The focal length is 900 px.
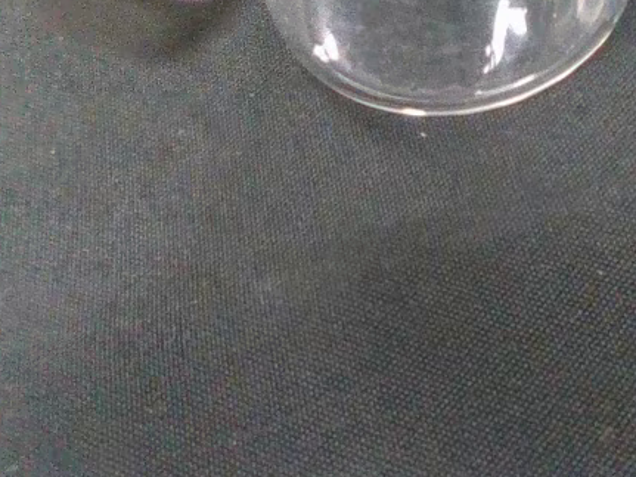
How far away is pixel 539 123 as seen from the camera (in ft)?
0.468

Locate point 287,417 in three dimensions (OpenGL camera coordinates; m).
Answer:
(-0.004, -0.025, -0.126)

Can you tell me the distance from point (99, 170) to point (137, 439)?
0.048 m

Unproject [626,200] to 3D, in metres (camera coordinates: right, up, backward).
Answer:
(0.046, 0.006, -0.133)

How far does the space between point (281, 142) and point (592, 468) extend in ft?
0.234

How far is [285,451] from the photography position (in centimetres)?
12.4

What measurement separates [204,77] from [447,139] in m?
0.045

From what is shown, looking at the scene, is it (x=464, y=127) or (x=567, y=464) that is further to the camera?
(x=464, y=127)

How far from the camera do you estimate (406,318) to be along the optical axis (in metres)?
0.130

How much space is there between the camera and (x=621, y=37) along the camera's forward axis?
0.148m

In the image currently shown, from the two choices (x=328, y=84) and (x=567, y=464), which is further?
(x=328, y=84)

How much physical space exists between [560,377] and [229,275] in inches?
2.04

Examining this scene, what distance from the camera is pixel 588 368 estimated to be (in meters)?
0.121

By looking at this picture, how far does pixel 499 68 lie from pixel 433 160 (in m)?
0.020

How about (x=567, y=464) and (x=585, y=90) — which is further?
(x=585, y=90)

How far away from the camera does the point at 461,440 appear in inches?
4.71

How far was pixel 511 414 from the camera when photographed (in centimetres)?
12.0

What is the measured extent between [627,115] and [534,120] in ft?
0.047

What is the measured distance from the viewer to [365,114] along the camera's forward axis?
14.9 cm

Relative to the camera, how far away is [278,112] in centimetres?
15.3

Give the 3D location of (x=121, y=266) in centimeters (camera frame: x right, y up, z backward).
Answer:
(-3.1, -0.4, -14.4)
